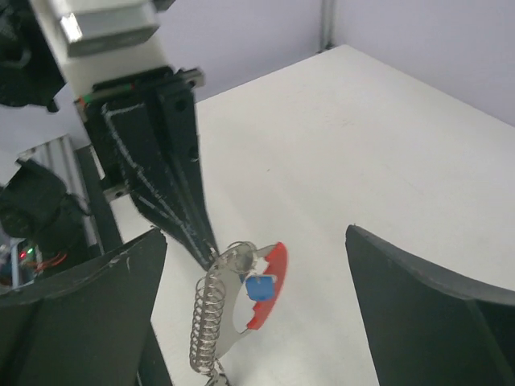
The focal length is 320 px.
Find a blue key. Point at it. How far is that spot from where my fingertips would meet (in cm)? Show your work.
Where the fingertips would meet: at (255, 234), depth ≈ 14.9 cm
Blue key: at (260, 285), depth ≈ 24.6 cm
Ahead = object depth − fingertip depth = 24.6 − 14.9 = 9.7 cm
Right of the fingertips ≈ 0.3 cm
Down from the fingertips ≈ 5.2 cm
Straight-line distance = √(ahead² + right² + down²) = √(9.7² + 0.3² + 5.2²) = 11.0 cm
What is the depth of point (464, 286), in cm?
7.8
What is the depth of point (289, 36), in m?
0.83
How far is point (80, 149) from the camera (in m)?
0.68
